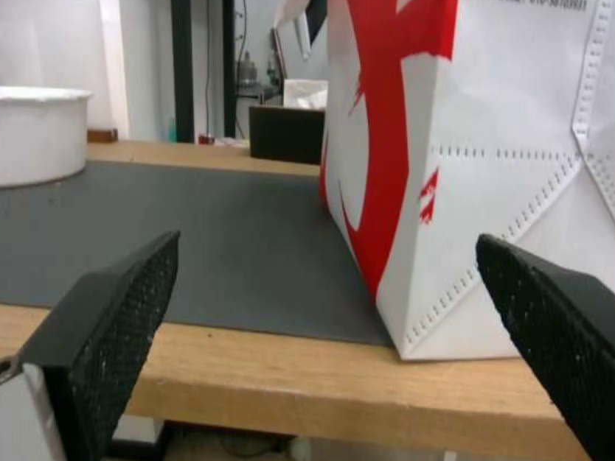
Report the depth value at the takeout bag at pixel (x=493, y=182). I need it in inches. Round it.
Looks like 8 in.
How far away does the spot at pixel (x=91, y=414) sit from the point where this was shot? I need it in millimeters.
Close to 70 mm.
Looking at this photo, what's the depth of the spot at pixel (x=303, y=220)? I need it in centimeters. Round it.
42 cm from the camera.
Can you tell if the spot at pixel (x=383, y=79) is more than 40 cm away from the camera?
no
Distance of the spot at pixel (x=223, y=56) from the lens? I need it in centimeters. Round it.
It's 140 cm away.
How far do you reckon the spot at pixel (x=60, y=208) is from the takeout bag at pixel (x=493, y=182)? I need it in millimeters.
445 mm
